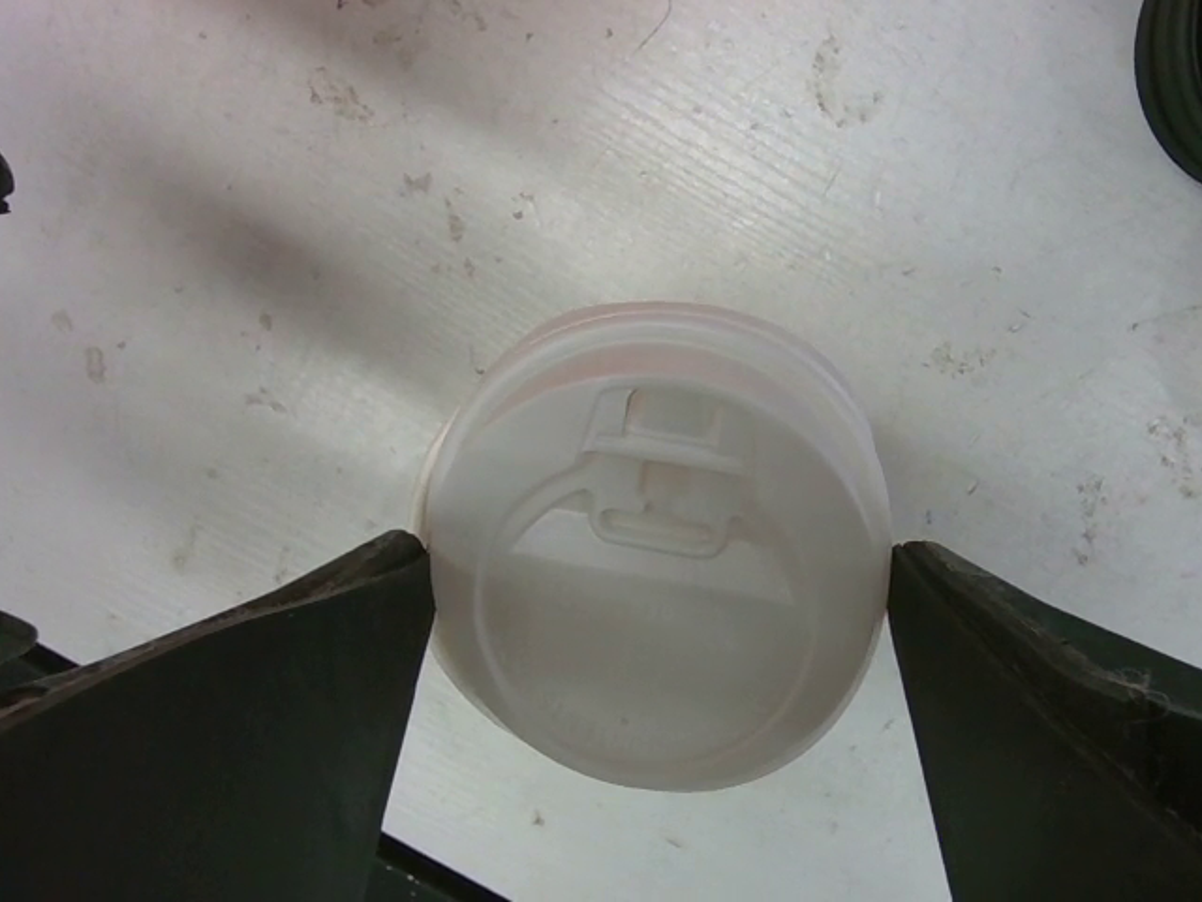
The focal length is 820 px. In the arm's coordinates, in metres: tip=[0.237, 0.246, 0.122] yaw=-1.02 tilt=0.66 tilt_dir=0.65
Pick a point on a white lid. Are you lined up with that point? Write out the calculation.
White lid: pixel (654, 517)
Spot straight below the gripper: (657, 549)
Error right in the image ≈ 0.001 m
Error up in the image ≈ 0.011 m
Image right, in the arm's axes = (cos(yaw), sin(yaw)) = (cos(-1.02), sin(-1.02)) = (0.523, -0.852)
Image up, in the arm's axes = (-sin(yaw), cos(yaw)) = (0.852, 0.523)
Move = error right × image right + error up × image up = 0.001 × (0.523, -0.852) + 0.011 × (0.852, 0.523) = (0.010, 0.005) m
New position = tip + move = (0.237, 0.246) + (0.010, 0.005) = (0.247, 0.251) m
Length of the move = √(0.010² + 0.005²) = 0.011 m
Lined up (within 0.02 m)? 0.011 < 0.02, so yes
